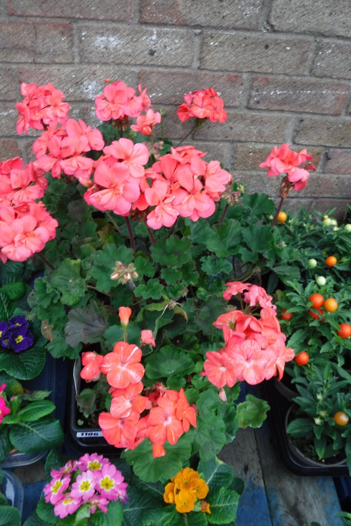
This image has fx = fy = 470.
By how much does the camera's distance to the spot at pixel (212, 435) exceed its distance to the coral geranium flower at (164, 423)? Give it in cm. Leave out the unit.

8.3

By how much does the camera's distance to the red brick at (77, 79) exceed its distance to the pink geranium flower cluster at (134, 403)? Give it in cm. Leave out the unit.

27.6

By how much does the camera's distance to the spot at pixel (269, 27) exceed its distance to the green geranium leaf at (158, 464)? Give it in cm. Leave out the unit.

18.5

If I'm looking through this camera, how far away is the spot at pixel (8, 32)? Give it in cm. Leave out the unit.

73.5

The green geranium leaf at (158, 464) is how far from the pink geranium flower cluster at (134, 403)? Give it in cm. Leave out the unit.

12.1

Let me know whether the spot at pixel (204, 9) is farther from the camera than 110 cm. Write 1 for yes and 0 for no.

0

